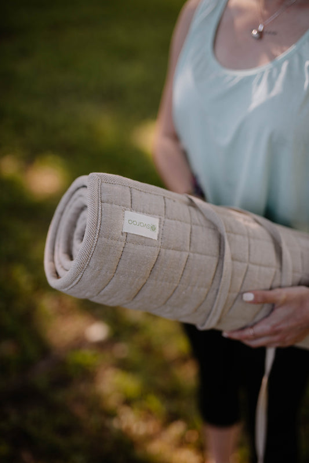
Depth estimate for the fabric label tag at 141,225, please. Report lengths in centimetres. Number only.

72.3

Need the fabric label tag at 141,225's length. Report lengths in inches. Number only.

1.8

